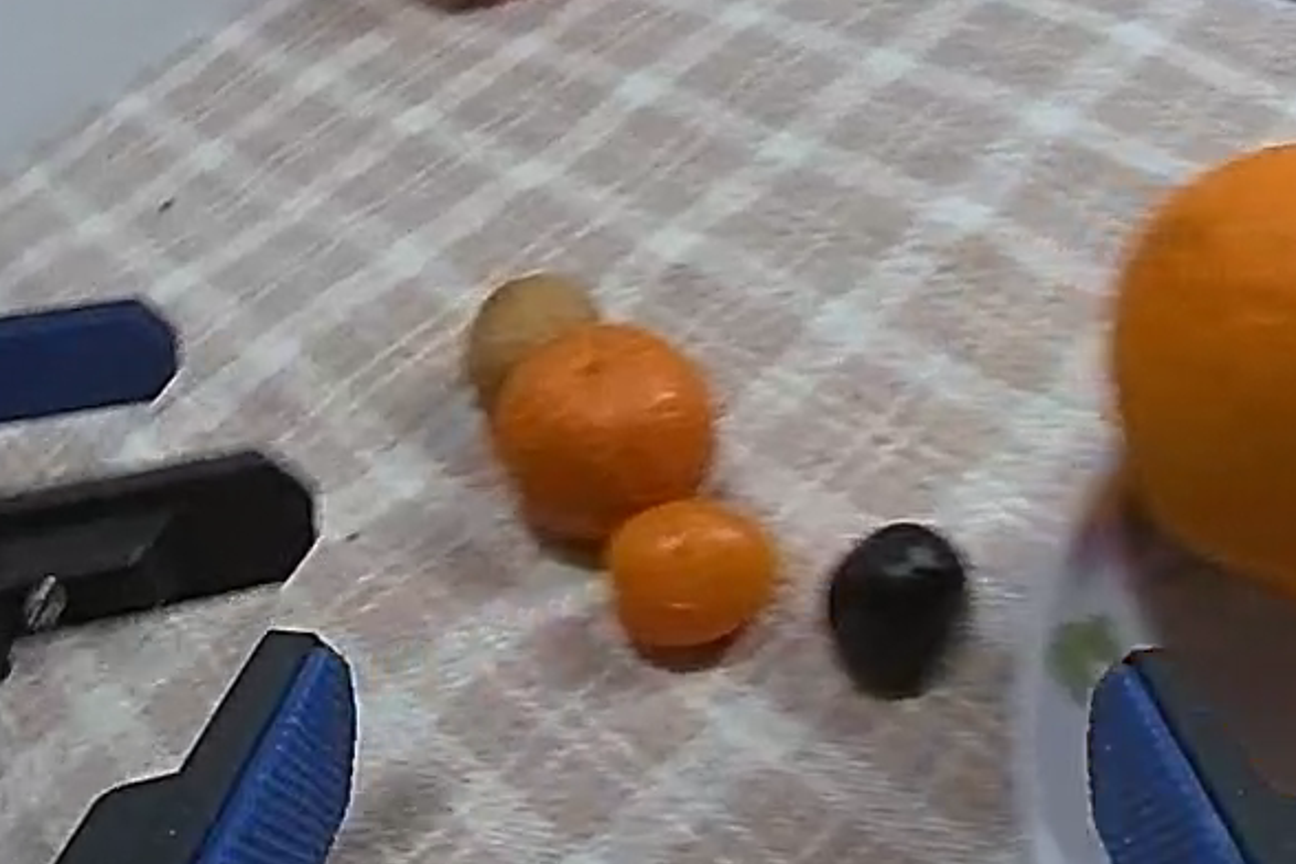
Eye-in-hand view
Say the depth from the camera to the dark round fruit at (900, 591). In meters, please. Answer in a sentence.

Looking through the camera, the dark round fruit at (900, 591) is about 0.206 m away.

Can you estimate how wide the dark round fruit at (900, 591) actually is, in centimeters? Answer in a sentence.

Measured across, the dark round fruit at (900, 591) comes to 2.2 cm.

